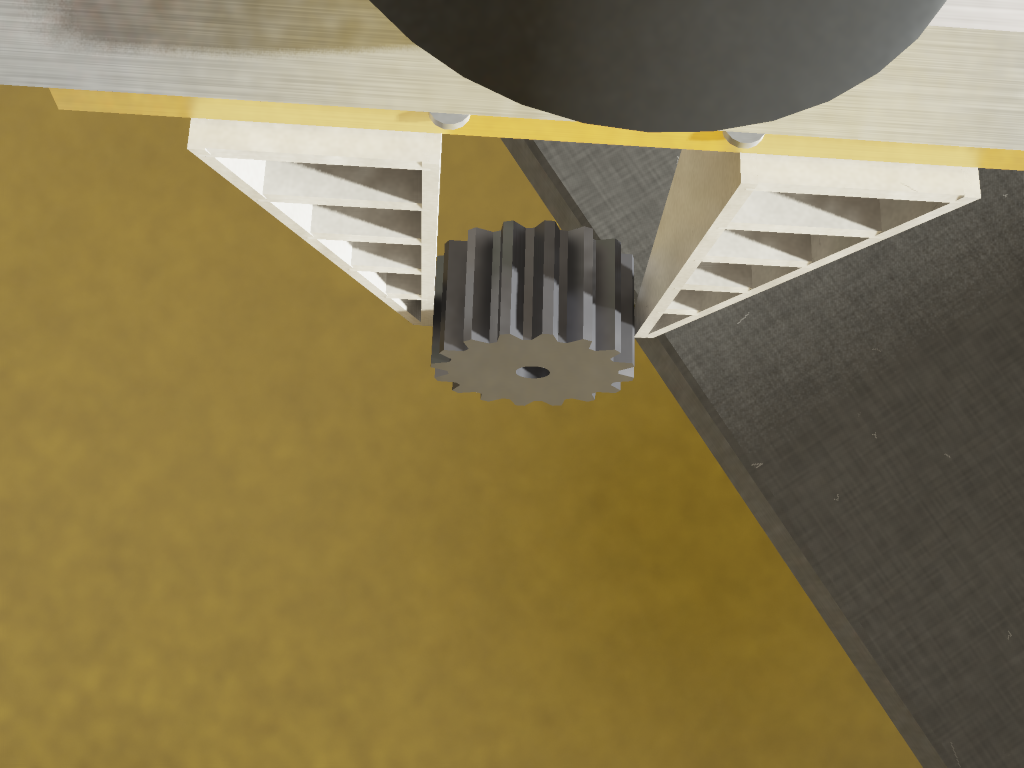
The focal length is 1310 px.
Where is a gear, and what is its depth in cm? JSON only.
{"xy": [534, 314], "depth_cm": 21.6}
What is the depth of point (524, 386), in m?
0.236
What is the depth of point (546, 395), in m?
0.240
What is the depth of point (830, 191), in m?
0.157
